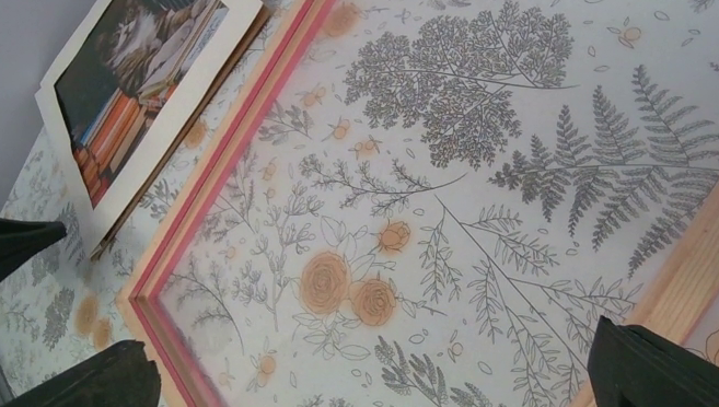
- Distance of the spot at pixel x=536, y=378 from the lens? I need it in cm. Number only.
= 21.1
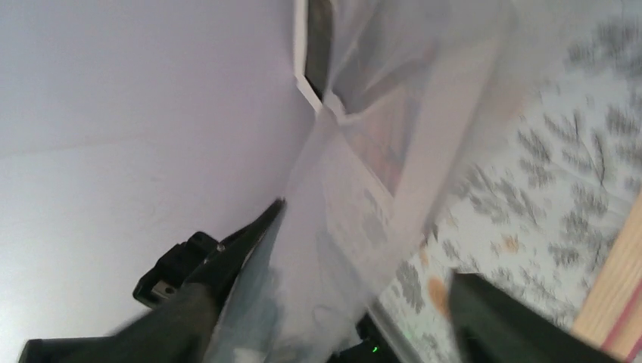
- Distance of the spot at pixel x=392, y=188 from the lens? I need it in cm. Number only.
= 35.6
